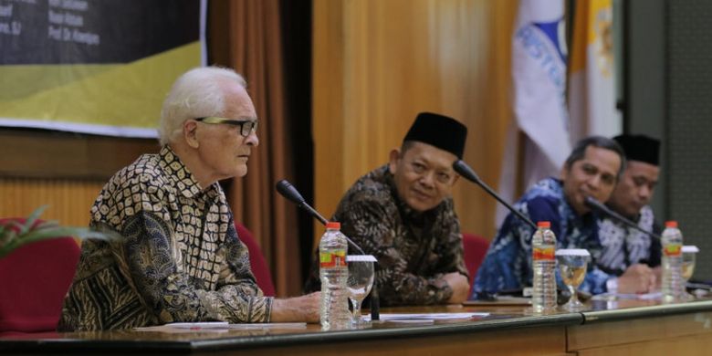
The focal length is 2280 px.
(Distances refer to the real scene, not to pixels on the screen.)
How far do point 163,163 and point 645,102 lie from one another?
7107mm

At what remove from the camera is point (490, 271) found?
8.65 metres

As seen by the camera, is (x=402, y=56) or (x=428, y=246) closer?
(x=428, y=246)

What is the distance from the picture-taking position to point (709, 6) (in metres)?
12.4

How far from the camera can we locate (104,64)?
26.9 feet

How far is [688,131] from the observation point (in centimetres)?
1247

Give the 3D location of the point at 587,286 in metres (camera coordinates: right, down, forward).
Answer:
(0.87, 0.41, 8.58)

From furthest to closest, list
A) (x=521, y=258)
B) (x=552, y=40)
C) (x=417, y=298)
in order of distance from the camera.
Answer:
(x=552, y=40) > (x=521, y=258) > (x=417, y=298)

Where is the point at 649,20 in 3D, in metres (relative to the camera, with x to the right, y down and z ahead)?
(1.62, -0.87, 12.55)

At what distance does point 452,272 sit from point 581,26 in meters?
4.10

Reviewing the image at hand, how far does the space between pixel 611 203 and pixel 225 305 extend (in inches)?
202

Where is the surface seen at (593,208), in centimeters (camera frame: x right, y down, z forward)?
(91, 12, 874)

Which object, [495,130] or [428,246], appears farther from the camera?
[495,130]

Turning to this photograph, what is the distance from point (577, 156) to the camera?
939 centimetres

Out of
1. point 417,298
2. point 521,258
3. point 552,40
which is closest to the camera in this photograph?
point 417,298

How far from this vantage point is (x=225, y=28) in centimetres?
899

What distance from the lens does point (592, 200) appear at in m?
8.66

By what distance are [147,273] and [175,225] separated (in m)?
0.38

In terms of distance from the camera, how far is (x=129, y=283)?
17.6 feet

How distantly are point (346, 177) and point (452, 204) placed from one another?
1175 mm

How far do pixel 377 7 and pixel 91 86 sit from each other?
1.95 meters

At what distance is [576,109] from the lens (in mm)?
11812

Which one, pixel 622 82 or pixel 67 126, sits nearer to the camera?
pixel 67 126
